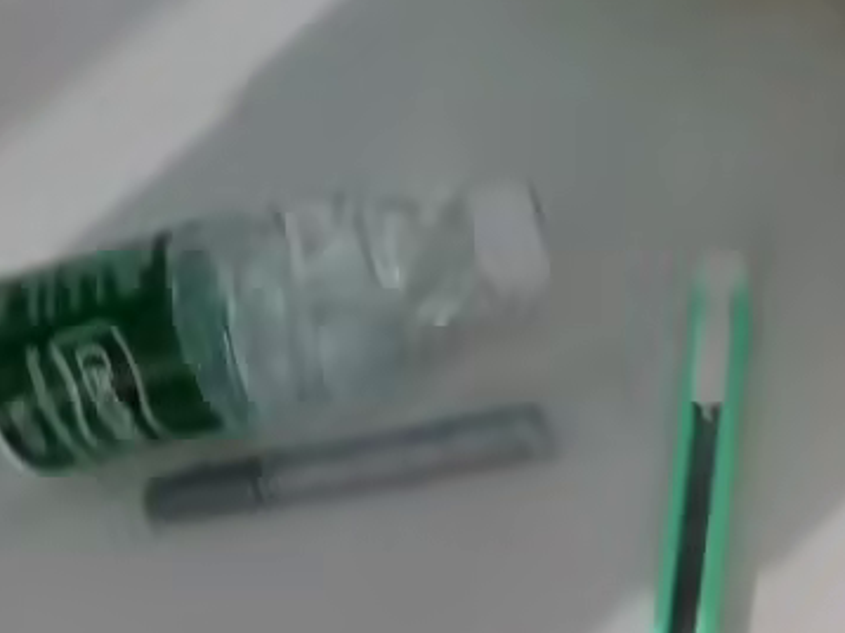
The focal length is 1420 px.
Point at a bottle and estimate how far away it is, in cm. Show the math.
Location: (230, 324)
Endpoints: (189, 226), (247, 435)
Span in pixels = sqrt((247 - 189)^2 + (435 - 226)^2) = 217 px
True span: about 5.8 cm
Depth = focal length * true span / span in pixels = 1420 * 5.8 / 217 = 38.0 cm
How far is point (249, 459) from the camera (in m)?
0.393
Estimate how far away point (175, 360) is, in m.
0.361
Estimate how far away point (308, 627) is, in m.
0.368
